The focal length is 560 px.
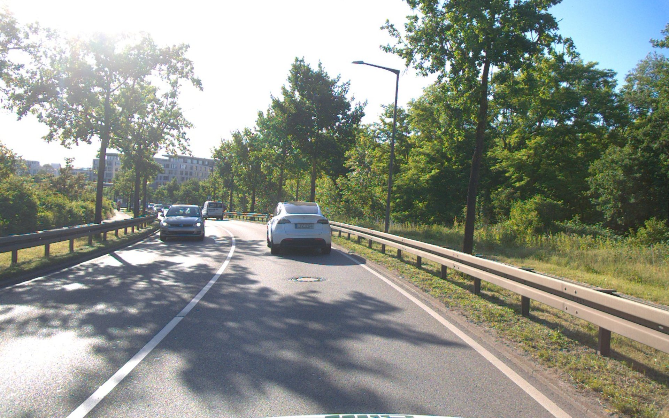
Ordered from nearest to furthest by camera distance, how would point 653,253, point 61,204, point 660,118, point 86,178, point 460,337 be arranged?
1. point 460,337
2. point 653,253
3. point 660,118
4. point 61,204
5. point 86,178

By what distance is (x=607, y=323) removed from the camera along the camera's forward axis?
513 cm

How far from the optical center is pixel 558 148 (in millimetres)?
41470

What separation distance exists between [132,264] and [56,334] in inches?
315

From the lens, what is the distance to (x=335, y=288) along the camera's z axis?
1048 centimetres

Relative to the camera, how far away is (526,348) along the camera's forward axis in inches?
234

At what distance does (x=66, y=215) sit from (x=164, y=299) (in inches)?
895

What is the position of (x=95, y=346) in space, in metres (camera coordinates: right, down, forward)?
(-2.64, 1.45, 6.08)

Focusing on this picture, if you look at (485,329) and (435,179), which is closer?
(485,329)

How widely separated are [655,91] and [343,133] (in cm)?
1742

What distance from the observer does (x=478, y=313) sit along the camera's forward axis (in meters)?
7.73

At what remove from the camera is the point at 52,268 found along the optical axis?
42.7 ft

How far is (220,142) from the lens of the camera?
6999cm

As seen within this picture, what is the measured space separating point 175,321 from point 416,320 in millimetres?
3221

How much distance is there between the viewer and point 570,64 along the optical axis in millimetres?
11197

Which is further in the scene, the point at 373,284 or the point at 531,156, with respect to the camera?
the point at 531,156

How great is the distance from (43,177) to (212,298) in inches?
1740

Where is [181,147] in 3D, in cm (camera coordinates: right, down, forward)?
(-1023, -357, 3617)

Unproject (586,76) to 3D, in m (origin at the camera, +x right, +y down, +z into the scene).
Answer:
(14.79, -7.41, 33.81)

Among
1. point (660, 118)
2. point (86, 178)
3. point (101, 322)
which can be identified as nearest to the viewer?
point (101, 322)

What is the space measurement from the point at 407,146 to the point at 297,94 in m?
20.9

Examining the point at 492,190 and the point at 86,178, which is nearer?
the point at 492,190

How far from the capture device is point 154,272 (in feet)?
42.2
